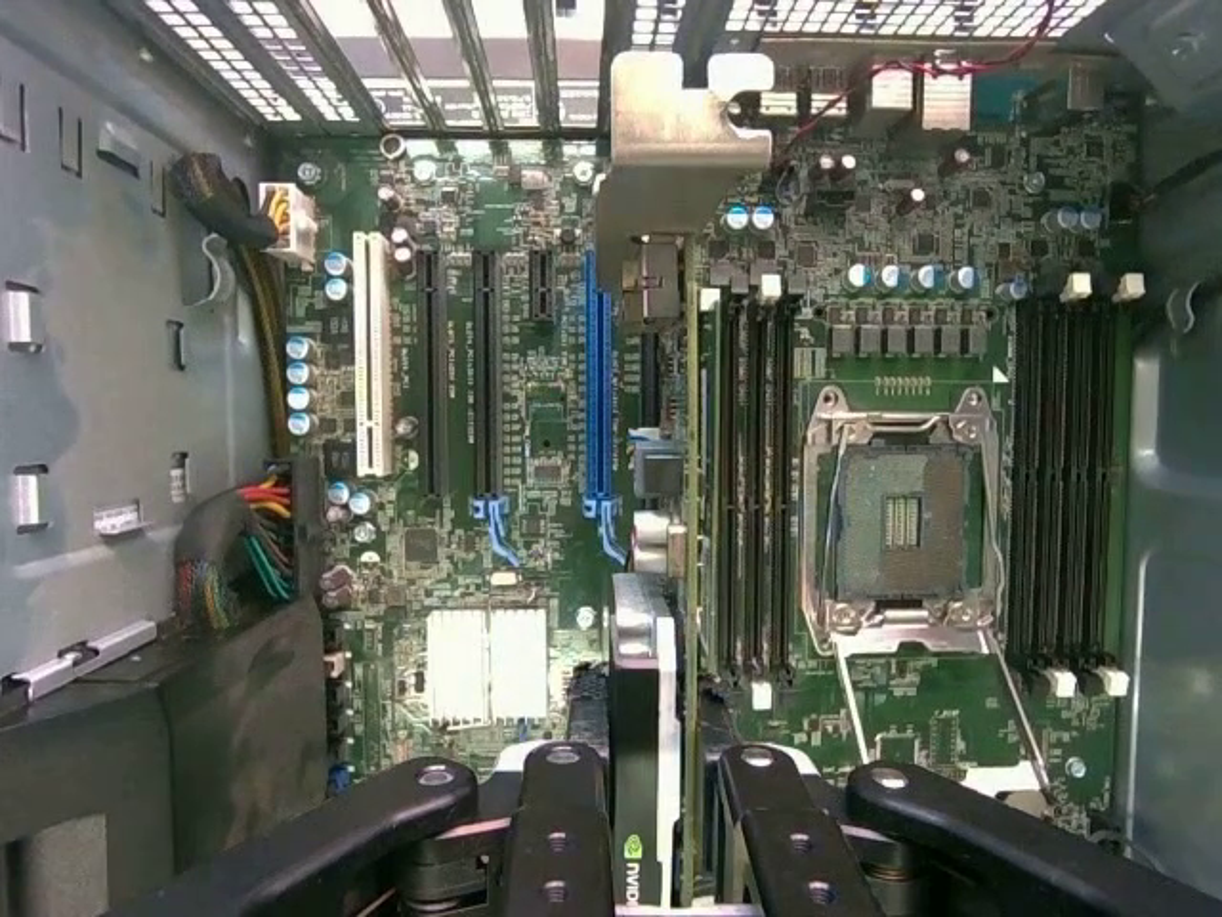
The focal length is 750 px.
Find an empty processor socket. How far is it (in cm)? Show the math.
Position in the image: (905, 509)
Edge pixels: (903, 447), (903, 598)
Span in the image = 598 - 447 = 151 px
Actual span ≈ 5.8 cm
Depth = focal length × actual span / span in the image = 750 × 5.8 / 151 = 28.8 cm
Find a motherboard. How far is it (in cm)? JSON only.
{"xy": [516, 411], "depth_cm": 28.0}
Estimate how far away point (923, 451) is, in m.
0.285
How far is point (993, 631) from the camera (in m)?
0.291
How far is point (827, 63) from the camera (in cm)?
25.8
